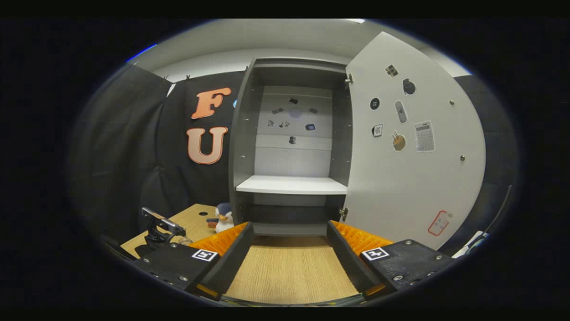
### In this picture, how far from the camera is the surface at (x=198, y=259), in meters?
0.058

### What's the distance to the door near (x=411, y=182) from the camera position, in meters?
0.195

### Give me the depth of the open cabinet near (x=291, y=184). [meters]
0.611

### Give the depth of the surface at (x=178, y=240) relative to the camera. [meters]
0.444

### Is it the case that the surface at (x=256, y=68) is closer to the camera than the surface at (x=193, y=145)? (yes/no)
Yes.

